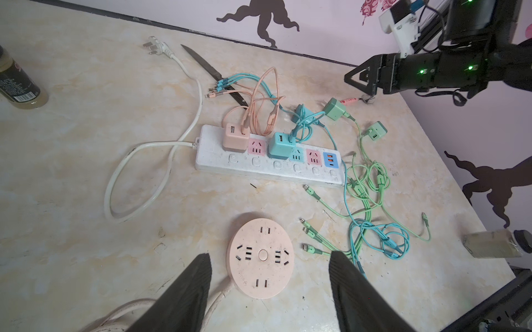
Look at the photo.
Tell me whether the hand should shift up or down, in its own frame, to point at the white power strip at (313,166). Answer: It's down.
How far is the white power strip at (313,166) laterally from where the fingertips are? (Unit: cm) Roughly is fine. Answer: It's 9 centimeters right.
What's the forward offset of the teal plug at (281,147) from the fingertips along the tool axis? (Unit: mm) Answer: The teal plug at (281,147): 235 millimeters.
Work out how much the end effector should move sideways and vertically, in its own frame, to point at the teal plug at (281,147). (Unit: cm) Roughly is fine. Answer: It's 2 centimeters right and 4 centimeters down.
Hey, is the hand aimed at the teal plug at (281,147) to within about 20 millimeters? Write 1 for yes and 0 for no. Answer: 0
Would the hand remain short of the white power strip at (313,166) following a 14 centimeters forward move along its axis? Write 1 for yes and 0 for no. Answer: 1
